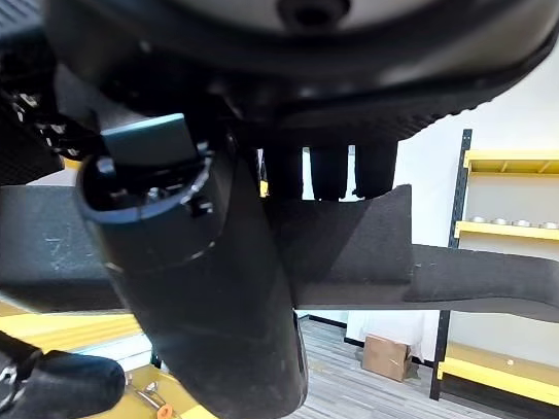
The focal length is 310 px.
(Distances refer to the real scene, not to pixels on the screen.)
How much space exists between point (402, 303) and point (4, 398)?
0.436 ft

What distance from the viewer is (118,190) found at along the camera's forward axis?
60 mm

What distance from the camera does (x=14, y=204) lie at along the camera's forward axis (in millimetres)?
100

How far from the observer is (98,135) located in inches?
2.72

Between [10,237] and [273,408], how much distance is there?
0.306 feet

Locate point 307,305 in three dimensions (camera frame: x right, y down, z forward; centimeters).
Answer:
(0.9, 3.0, 9.5)

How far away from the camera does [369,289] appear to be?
0.311ft

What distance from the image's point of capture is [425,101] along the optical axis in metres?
0.06

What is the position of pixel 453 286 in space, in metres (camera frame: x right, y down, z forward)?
(0.059, 0.026, 0.101)

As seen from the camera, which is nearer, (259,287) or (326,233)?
(259,287)

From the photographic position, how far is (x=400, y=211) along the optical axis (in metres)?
0.10

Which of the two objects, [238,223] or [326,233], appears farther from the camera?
[326,233]

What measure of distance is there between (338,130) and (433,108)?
0.84 inches

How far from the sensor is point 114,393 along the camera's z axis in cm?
11.6

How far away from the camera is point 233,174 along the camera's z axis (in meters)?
0.06

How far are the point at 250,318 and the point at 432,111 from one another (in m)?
0.06

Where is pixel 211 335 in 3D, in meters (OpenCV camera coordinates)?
(-0.015, 0.028, 0.069)

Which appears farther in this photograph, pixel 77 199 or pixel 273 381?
pixel 273 381

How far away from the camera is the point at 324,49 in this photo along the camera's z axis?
0.05m

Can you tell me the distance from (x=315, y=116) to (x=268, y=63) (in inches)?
0.57
